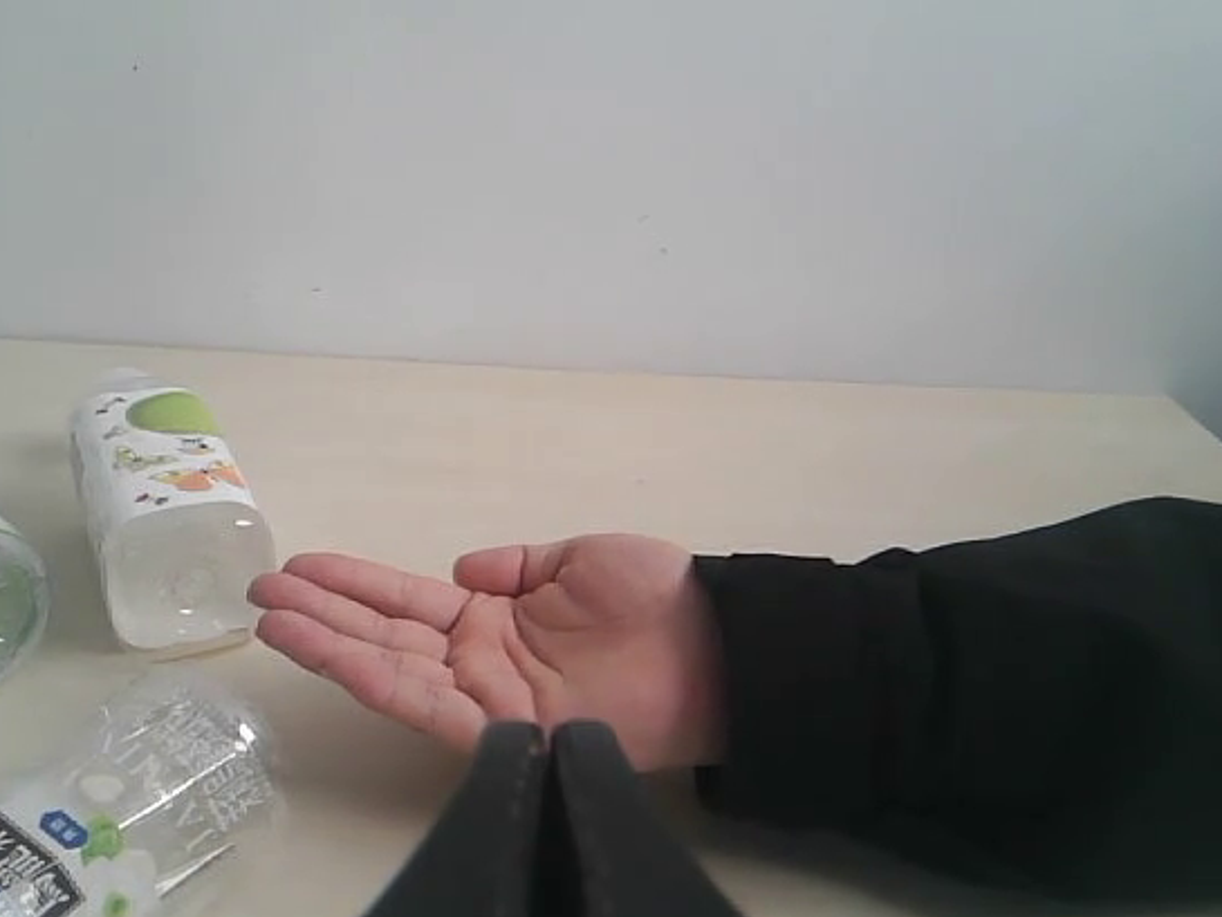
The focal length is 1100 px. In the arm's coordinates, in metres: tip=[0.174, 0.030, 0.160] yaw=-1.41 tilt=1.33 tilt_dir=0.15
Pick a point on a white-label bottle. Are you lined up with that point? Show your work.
White-label bottle: at (164, 505)
Where the gripper would land if it went straight down: below the picture
Offset right in the picture ≈ -0.130 m
Offset up in the picture ≈ 0.258 m
Picture right, in the arm's axes = (cos(yaw), sin(yaw)) = (cos(-1.41), sin(-1.41)) = (0.160, -0.987)
Picture up, in the arm's axes = (-sin(yaw), cos(yaw)) = (0.987, 0.160)
Move = offset right × picture right + offset up × picture up = -0.130 × (0.160, -0.987) + 0.258 × (0.987, 0.160) = (0.234, 0.170) m
New position = tip + move = (0.174, 0.030) + (0.234, 0.170) = (0.408, 0.200) m
Length of the move = √(0.234² + 0.170²) = 0.289 m
Lined up (within 0.02 m)? 0.289 ≥ 0.02, so no
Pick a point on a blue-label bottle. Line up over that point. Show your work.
Blue-label bottle: at (32, 886)
Where the gripper would land if it went straight down: below the picture
Offset right in the picture ≈ -0.114 m
Offset up in the picture ≈ 0.088 m
Picture right, in the arm's axes = (cos(yaw), sin(yaw)) = (cos(-1.41), sin(-1.41)) = (0.160, -0.987)
Picture up, in the arm's axes = (-sin(yaw), cos(yaw)) = (0.987, 0.160)
Move = offset right × picture right + offset up × picture up = -0.114 × (0.160, -0.987) + 0.088 × (0.987, 0.160) = (0.069, 0.127) m
New position = tip + move = (0.174, 0.030) + (0.069, 0.127) = (0.243, 0.157) m
Length of the move = √(0.069² + 0.127²) = 0.145 m
Lined up to begin with (within 0.02 m)? 0.145 ≥ 0.02, so no
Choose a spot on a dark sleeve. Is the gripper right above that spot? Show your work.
Dark sleeve: at (949, 673)
Where the gripper would land if it went straight down: below the picture
Offset right in the picture ≈ 0.122 m
Offset up in the picture ≈ 0.148 m
Picture right, in the arm's axes = (cos(yaw), sin(yaw)) = (cos(-1.41), sin(-1.41)) = (0.160, -0.987)
Picture up, in the arm's axes = (-sin(yaw), cos(yaw)) = (0.987, 0.160)
Move = offset right × picture right + offset up × picture up = 0.122 × (0.160, -0.987) + 0.148 × (0.987, 0.160) = (0.166, -0.097) m
New position = tip + move = (0.174, 0.030) + (0.166, -0.097) = (0.340, -0.067) m
Length of the move = √(0.166² + (-0.097)²) = 0.192 m
Lined up (within 0.02 m)? 0.192 ≥ 0.02, so no
